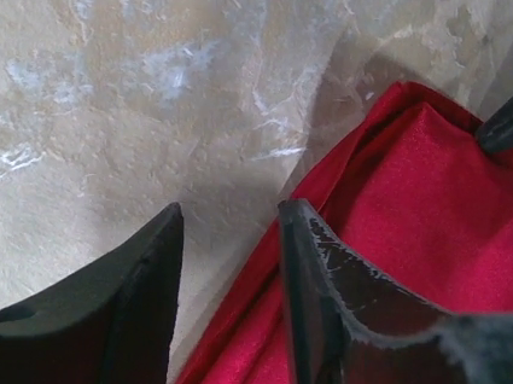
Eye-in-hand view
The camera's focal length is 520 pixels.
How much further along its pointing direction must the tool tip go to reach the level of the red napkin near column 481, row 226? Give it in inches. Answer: roughly 0.2 inches
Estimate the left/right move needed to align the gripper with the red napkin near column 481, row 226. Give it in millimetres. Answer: right 76 millimetres
